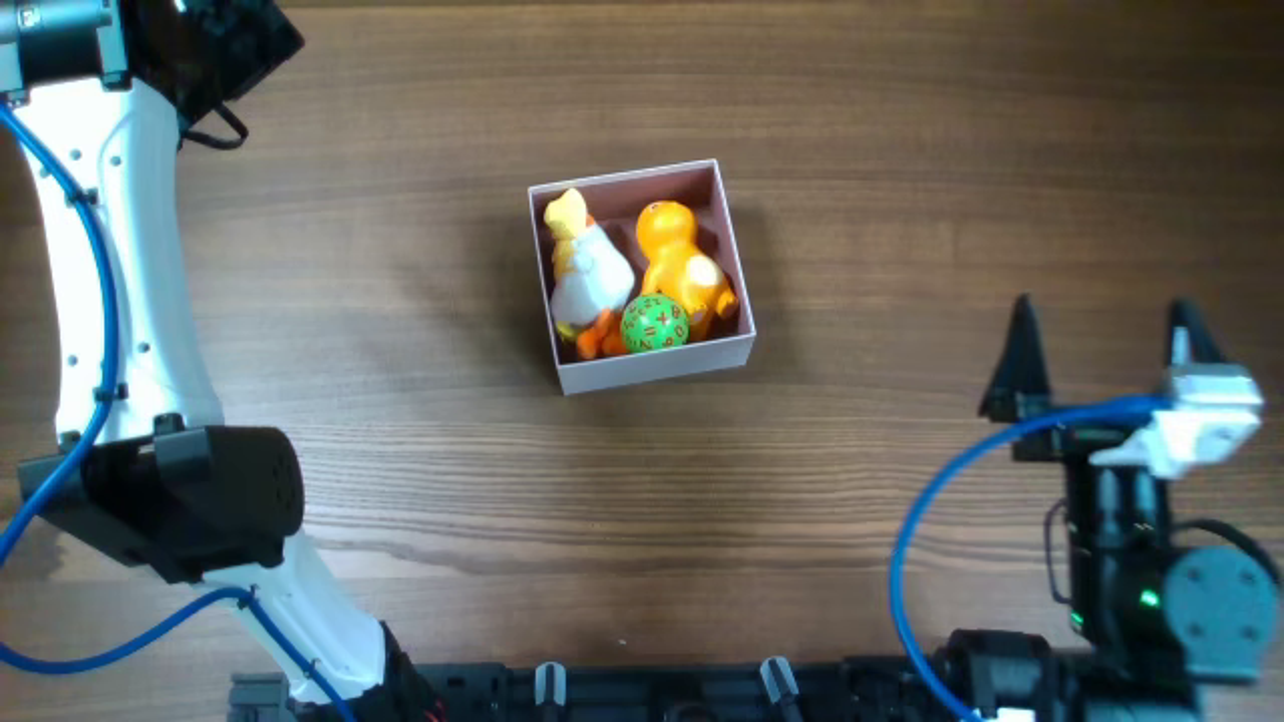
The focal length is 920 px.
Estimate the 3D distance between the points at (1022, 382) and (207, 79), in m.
0.542
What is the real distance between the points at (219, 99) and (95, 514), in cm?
31.9
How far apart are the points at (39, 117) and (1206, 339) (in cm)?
65.3
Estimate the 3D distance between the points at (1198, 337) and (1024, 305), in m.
0.103
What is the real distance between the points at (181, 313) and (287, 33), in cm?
27.5
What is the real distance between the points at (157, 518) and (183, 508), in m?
0.015
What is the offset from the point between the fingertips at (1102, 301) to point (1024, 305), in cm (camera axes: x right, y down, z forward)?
-5.3, 0.3, -0.8
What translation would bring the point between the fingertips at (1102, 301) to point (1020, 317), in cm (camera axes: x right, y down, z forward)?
-5.4, 1.0, -0.4
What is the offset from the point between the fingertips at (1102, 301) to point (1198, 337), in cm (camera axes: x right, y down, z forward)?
4.7, 2.3, -2.3
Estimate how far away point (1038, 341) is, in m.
0.552
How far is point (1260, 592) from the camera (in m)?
0.446
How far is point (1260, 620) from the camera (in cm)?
44.3
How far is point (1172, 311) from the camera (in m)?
0.583
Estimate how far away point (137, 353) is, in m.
0.437
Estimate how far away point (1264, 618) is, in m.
0.443
